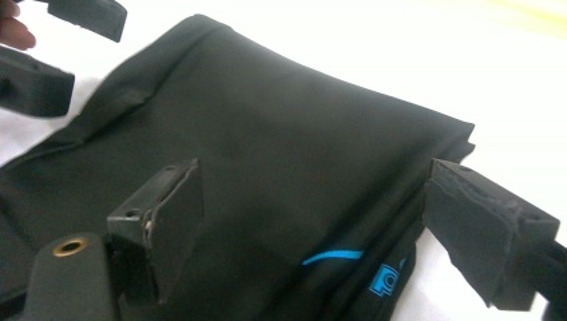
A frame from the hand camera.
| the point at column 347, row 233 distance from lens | 13 cm |
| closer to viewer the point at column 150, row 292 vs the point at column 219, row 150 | the point at column 150, row 292 |
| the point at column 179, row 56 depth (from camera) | 18 cm |
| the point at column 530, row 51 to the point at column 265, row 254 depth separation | 6 cm |
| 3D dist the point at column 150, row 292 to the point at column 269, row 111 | 13 cm |
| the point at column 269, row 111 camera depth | 18 cm |
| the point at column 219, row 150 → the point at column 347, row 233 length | 8 cm |
